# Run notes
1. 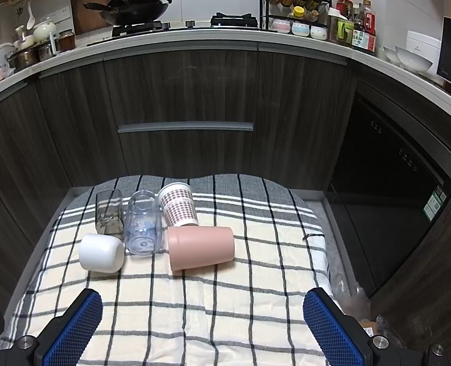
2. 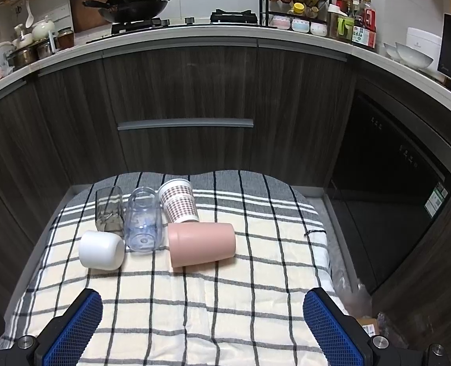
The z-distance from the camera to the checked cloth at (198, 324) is 31 cm.
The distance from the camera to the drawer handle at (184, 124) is 99 cm.
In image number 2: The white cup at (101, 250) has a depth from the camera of 34 cm.
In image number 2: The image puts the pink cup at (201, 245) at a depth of 36 cm.
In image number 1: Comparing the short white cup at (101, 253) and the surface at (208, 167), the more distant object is the surface at (208, 167).
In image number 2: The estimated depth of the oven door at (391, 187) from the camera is 63 cm.
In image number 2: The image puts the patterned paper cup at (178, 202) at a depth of 43 cm.
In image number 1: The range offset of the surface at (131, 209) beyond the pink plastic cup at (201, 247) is 12 cm.
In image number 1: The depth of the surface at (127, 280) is 37 cm.
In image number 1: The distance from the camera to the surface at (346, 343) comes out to 6 cm.
